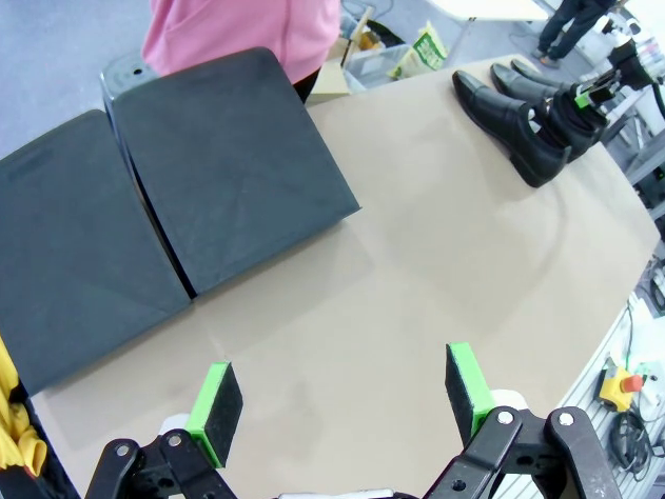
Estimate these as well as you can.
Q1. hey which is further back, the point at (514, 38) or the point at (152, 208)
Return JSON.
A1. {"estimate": "point at (514, 38)"}

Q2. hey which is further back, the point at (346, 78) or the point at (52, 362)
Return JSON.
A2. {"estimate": "point at (346, 78)"}

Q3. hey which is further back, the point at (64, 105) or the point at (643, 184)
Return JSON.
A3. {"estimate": "point at (643, 184)"}

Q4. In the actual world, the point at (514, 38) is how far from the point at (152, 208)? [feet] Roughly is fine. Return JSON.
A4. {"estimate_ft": 11}

